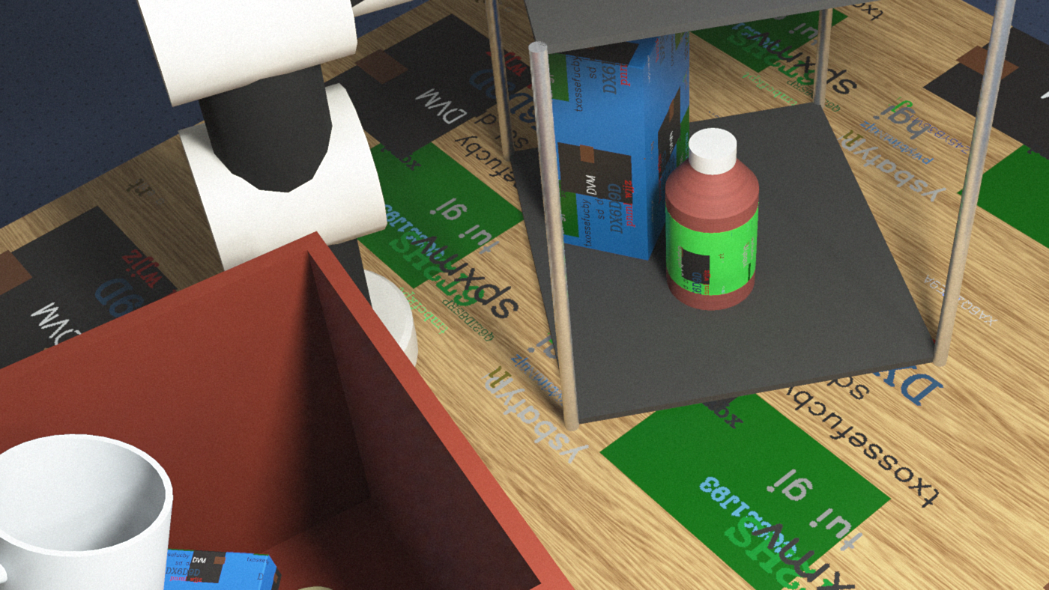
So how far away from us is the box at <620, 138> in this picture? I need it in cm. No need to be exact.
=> Around 97 centimeters.
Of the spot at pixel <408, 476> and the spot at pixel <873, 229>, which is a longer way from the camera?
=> The spot at pixel <873, 229>.
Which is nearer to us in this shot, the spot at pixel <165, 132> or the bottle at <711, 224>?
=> The bottle at <711, 224>.
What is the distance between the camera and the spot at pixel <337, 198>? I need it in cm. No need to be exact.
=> Around 86 centimeters.
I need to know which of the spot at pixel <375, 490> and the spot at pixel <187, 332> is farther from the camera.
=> The spot at pixel <375, 490>.
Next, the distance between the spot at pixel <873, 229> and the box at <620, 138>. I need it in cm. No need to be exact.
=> Around 21 centimeters.
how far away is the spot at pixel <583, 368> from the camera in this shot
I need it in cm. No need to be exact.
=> Around 98 centimeters.
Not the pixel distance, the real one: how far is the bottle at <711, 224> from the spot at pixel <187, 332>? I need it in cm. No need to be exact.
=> Around 35 centimeters.
